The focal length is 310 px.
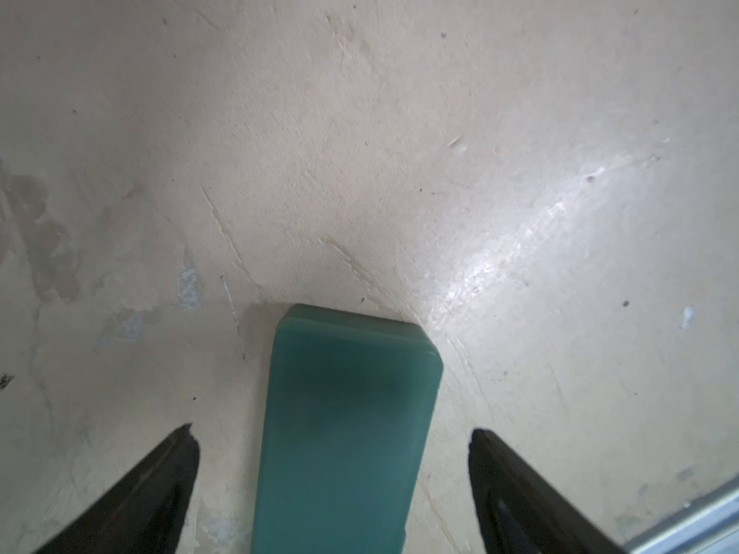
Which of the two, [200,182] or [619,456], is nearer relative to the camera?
[200,182]

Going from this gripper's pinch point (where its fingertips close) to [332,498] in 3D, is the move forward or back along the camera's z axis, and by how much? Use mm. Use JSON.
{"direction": "forward", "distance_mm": 48}

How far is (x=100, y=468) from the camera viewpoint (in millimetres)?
157

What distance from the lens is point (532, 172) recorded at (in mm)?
133

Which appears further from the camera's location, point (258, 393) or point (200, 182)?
point (258, 393)

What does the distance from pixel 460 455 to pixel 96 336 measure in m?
0.190

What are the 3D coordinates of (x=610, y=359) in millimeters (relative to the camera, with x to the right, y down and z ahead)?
(108, 35, 155)

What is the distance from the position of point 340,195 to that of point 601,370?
14.1cm

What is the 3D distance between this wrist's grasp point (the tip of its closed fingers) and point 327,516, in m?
0.077

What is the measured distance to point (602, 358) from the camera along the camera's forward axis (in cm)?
15.5

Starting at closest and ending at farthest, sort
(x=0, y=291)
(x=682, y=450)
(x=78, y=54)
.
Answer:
(x=78, y=54)
(x=0, y=291)
(x=682, y=450)

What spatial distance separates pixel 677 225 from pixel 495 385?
0.096 m

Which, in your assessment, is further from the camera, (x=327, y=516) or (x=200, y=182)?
(x=327, y=516)

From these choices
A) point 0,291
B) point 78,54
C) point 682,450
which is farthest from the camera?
point 682,450

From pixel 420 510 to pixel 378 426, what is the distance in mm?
71

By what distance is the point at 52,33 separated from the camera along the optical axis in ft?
0.357

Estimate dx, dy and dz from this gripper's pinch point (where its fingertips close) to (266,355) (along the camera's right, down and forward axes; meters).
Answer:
(-0.040, -0.013, 0.051)

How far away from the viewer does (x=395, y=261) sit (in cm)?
13.9

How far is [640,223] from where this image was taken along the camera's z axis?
0.461 feet

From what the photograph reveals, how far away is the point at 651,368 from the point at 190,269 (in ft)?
0.704

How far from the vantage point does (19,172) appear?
120 millimetres

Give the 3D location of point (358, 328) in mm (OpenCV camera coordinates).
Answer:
(-5, 20, 128)

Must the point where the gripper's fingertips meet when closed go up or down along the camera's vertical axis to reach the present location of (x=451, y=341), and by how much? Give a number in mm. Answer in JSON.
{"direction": "up", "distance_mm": 20}

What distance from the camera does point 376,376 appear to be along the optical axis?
5.12 inches

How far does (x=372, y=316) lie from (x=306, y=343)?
0.034m

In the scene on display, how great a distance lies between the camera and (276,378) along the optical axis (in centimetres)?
12.7

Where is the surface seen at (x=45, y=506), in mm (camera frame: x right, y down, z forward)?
(-188, 125, 162)
